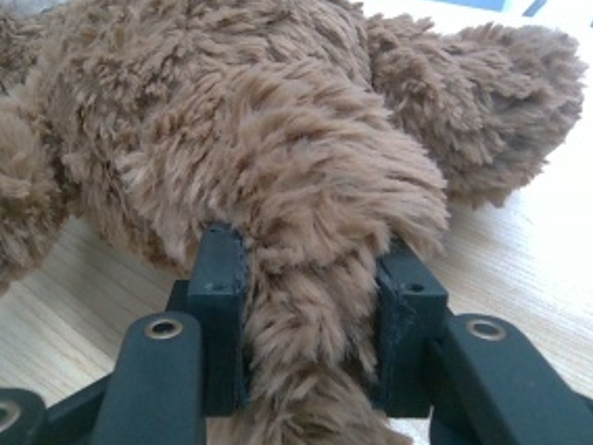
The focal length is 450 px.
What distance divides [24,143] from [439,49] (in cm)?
14.3

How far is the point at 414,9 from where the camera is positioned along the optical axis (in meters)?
0.450

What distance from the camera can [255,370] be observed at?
0.265 ft

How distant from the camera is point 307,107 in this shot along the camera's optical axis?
0.326 ft

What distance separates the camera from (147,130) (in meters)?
0.113

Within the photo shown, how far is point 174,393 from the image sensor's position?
56 millimetres

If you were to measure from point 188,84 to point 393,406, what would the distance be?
87 millimetres

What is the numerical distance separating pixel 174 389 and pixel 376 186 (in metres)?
0.055

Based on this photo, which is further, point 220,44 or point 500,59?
point 500,59

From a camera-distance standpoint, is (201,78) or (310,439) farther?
(201,78)

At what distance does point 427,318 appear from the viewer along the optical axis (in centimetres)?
7.8

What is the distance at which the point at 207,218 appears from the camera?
9.6 cm

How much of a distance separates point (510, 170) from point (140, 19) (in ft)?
0.427

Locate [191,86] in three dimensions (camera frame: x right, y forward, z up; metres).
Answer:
(-0.027, 0.113, 0.034)

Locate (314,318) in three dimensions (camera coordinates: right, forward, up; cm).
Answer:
(0.3, 8.1, -1.7)

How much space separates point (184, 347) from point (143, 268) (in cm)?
14.7

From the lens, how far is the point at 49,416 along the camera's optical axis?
5.7 cm

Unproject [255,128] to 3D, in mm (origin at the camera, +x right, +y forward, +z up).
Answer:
(-9, 97, 20)

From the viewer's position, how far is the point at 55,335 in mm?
174

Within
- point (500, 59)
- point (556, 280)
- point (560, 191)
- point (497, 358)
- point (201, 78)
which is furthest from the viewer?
point (560, 191)

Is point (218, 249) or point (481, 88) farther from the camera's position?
point (481, 88)

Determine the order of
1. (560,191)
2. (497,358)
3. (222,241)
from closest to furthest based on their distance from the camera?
(497,358) < (222,241) < (560,191)
